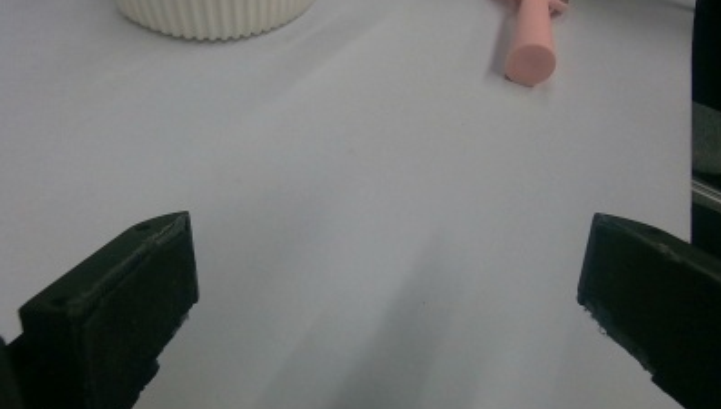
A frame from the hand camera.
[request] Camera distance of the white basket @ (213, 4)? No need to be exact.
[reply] 0.22 meters
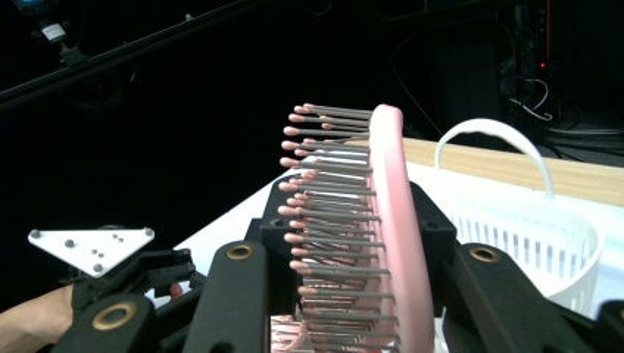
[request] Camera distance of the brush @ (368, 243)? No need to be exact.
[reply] 0.07 meters
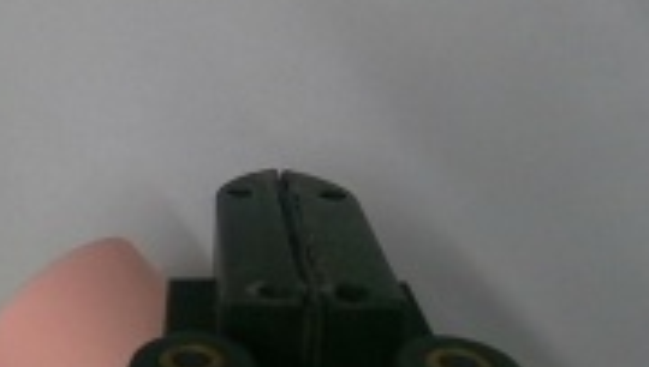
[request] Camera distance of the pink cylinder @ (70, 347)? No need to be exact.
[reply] 0.09 meters
